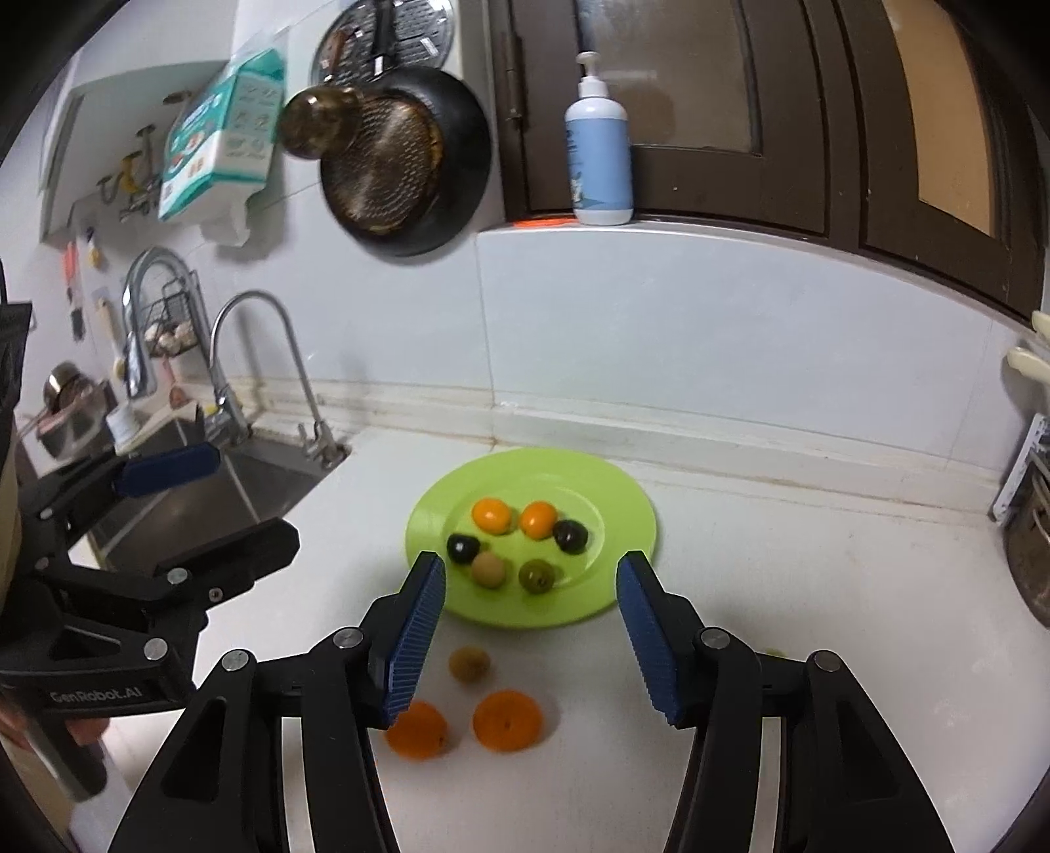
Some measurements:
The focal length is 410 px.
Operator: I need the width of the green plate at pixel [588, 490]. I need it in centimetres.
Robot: 21.5 centimetres, roughly.
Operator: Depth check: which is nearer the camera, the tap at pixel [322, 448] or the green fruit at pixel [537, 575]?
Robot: The green fruit sits closer.
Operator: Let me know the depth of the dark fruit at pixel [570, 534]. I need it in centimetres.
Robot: The depth is 32.1 centimetres.
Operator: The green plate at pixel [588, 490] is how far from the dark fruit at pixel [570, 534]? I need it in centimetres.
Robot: That's roughly 7.9 centimetres.
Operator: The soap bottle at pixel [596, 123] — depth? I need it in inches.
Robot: The depth is 10.7 inches.
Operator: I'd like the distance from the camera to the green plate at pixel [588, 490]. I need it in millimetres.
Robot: Somewhere near 390 millimetres.
